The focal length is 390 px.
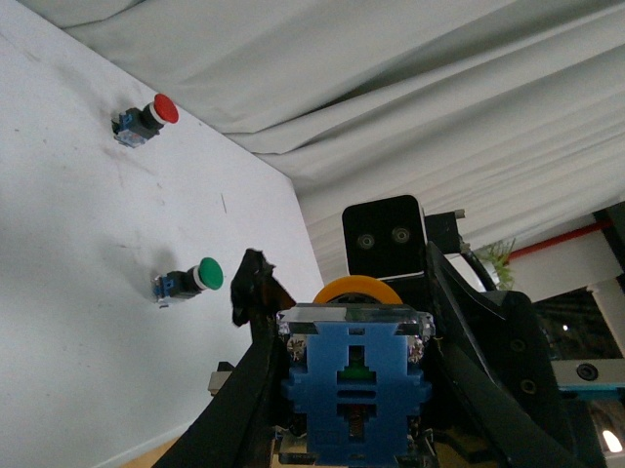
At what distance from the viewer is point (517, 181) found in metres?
1.295

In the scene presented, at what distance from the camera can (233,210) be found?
0.691 metres

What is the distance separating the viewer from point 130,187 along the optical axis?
46.2 centimetres

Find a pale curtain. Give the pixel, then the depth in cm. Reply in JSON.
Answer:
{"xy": [439, 97], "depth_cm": 77.0}

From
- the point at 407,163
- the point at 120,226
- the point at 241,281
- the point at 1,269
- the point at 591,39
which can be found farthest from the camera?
the point at 407,163

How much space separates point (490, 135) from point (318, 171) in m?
0.435

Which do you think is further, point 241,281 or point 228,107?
point 228,107

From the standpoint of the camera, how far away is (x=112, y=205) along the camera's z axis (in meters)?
0.426

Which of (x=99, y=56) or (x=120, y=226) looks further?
(x=99, y=56)

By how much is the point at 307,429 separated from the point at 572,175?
5.288ft

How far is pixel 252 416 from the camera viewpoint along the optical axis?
66 mm

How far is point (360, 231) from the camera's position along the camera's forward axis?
0.682 ft

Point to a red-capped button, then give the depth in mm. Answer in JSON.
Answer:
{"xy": [149, 117], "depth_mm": 458}

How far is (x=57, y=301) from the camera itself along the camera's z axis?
329mm

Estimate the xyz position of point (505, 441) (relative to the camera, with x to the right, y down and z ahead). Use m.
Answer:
(0.031, 0.033, 0.063)

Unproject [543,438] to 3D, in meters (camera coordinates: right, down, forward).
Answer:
(0.038, 0.033, 0.064)

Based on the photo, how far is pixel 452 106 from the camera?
0.802m

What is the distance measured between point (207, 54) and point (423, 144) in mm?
615

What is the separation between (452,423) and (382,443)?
0.047 feet
